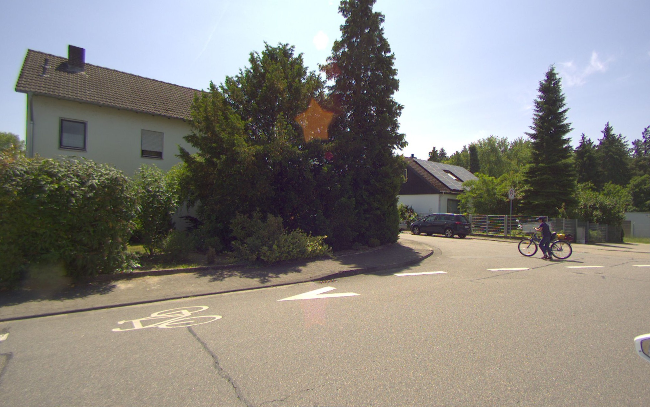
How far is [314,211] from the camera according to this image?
1254 cm

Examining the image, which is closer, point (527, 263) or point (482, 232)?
point (527, 263)

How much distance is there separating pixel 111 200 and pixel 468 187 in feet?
94.9

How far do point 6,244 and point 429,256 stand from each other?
10.6 meters

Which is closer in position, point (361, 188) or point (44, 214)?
point (44, 214)

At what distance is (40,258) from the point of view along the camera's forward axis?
5.81 m

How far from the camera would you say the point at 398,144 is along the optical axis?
14.1 m

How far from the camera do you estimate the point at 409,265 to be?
9.55 metres

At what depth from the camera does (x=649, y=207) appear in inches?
2308

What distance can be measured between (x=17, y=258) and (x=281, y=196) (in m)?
6.69

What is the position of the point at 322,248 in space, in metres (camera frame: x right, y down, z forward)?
(-0.14, 1.20, 9.95)

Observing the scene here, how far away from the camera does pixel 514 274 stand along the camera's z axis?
832cm

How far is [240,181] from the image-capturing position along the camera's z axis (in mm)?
11282

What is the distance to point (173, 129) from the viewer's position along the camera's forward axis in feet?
55.7

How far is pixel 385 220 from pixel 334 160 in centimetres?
309

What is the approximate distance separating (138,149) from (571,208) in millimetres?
34014

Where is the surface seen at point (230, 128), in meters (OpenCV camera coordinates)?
(-2.80, -2.14, 9.63)

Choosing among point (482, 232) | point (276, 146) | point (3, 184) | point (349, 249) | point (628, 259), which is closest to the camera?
point (3, 184)

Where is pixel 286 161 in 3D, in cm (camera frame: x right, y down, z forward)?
(-141, -148, 1159)

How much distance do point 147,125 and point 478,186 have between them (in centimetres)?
2586

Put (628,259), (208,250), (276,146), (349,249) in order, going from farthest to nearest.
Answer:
(628,259) > (349,249) > (276,146) > (208,250)

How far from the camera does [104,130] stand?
1515cm

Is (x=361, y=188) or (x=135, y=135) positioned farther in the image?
(x=135, y=135)
